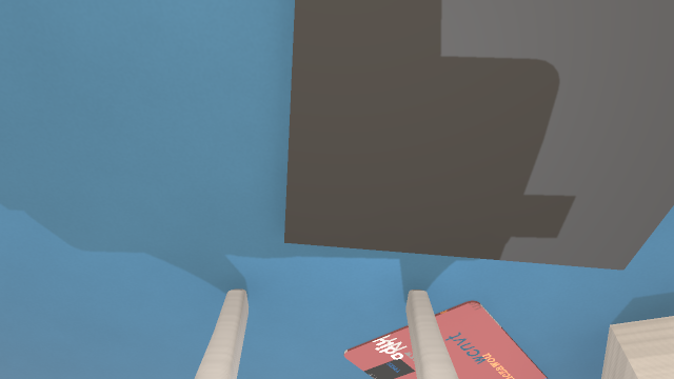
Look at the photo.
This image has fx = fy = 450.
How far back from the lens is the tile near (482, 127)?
That's 10.0 centimeters.

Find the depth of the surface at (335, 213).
Close to 11.7 centimeters.

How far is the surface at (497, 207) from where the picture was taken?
Looks like 11.5 centimeters.

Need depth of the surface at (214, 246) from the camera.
Roughly 13.1 centimeters.

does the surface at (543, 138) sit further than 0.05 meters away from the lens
Yep

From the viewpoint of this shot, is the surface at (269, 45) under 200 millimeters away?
Yep

